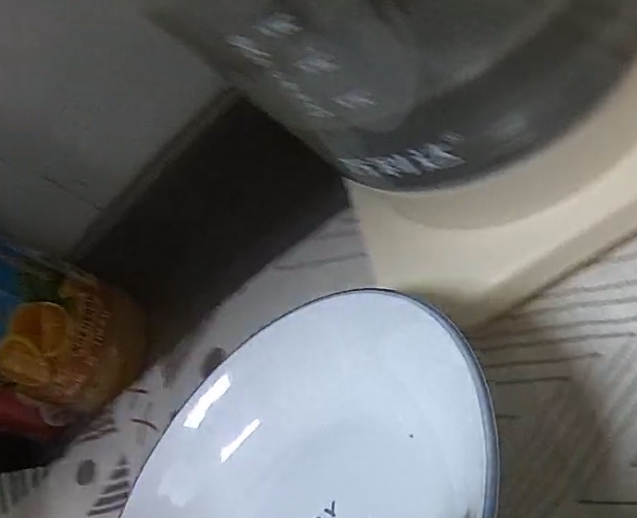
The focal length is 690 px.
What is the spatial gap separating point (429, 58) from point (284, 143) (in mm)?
211

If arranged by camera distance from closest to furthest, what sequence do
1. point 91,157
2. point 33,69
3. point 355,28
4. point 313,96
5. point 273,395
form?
point 355,28, point 313,96, point 273,395, point 33,69, point 91,157

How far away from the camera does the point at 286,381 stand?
21.4 cm

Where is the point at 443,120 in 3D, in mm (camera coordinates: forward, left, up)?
(194, -34, 40)

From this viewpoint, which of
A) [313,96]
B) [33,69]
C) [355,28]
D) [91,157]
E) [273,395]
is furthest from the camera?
[91,157]

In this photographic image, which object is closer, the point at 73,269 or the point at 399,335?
the point at 399,335

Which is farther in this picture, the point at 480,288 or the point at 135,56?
the point at 135,56

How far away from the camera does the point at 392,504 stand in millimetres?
172

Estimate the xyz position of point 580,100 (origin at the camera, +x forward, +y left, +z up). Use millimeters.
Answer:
(194, -76, 50)

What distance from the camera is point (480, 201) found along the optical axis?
0.23 m

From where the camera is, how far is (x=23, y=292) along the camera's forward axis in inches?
14.32

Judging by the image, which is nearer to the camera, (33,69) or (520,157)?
(520,157)

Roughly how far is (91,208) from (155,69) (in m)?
0.10

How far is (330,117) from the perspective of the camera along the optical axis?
0.668 ft

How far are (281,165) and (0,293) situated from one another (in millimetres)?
170

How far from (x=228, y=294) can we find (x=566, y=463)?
8.38 inches

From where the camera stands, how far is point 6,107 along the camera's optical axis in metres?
0.37

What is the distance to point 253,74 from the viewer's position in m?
0.20

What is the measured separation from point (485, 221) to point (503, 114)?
0.05 m

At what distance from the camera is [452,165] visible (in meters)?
0.21

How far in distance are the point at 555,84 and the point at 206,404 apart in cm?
15.0

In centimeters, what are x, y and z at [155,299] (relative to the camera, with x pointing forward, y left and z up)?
(41.7, 10.1, -2.2)

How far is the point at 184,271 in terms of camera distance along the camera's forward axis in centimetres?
40.6
